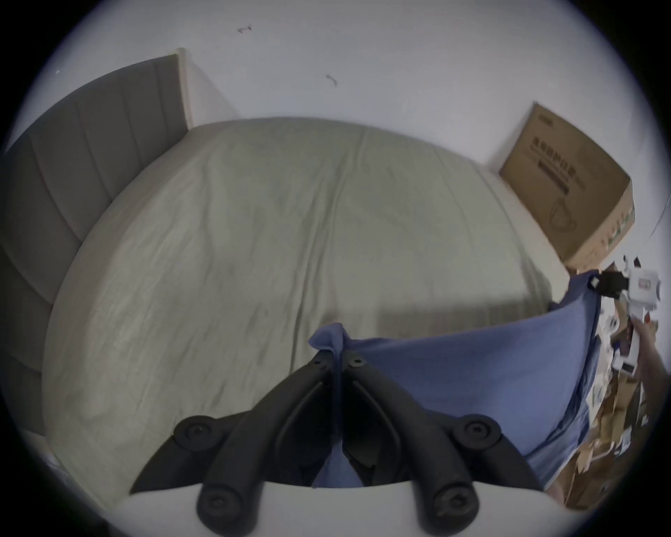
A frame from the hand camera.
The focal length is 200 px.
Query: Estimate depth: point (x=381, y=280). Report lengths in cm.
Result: 24.7 cm.
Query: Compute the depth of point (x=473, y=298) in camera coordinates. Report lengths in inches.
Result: 10.0 in.
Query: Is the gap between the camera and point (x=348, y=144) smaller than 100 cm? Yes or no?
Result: Yes.
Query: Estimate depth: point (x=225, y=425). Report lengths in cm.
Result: 4.6 cm.
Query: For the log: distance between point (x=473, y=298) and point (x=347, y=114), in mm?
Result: 764 mm.
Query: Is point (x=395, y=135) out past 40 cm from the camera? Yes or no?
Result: Yes.
